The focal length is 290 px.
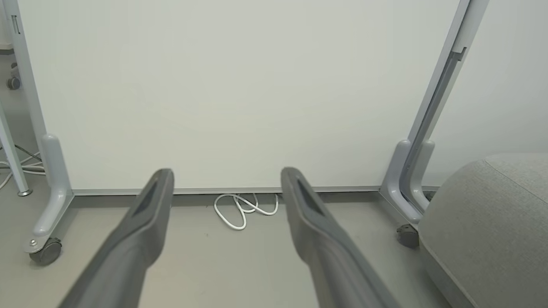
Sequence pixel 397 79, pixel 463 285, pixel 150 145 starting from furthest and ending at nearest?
pixel 397 79
pixel 150 145
pixel 463 285

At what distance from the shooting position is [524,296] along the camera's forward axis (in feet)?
1.526

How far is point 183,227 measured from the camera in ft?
2.516

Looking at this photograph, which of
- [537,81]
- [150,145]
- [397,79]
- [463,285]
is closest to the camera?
[463,285]

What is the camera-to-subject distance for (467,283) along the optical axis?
56.6 centimetres

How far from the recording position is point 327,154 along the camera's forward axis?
2.761 ft

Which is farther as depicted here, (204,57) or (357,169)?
(357,169)

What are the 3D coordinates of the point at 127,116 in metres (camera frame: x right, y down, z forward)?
(-0.354, -0.092, 0.653)

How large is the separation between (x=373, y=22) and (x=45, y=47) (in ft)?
2.374

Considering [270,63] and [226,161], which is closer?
[270,63]

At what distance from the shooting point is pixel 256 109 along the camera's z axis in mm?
722

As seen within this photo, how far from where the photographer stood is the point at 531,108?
90.8 centimetres

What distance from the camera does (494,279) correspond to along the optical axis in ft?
1.689

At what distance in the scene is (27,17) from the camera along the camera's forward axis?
0.505m

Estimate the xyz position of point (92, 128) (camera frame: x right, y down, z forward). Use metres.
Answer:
(-0.444, -0.063, 0.646)

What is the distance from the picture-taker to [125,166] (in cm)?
71.5

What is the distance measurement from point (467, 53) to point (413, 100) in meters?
0.165

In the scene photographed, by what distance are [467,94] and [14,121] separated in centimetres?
177.5

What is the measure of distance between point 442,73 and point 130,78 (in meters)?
0.786

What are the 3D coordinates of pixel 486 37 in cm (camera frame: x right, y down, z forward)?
(52.7, -28.9, 76.3)

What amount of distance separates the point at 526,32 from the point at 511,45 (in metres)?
0.045

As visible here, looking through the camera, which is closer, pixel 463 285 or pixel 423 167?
pixel 463 285

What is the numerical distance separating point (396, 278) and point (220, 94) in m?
0.621
